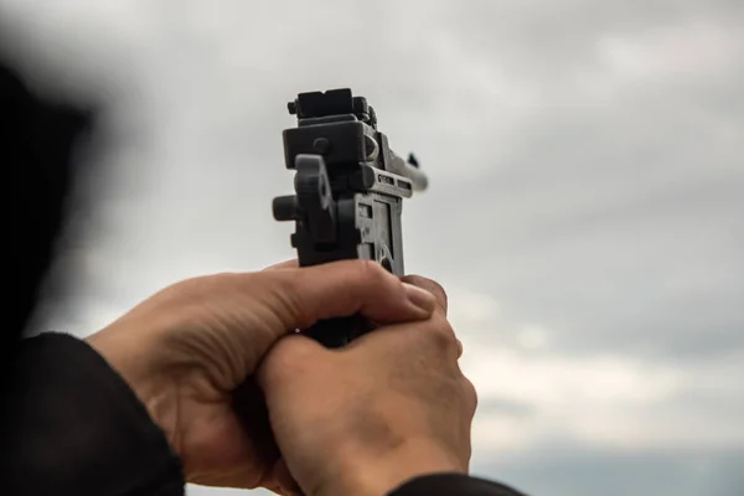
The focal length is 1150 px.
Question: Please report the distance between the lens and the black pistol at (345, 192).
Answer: 42.1 cm.

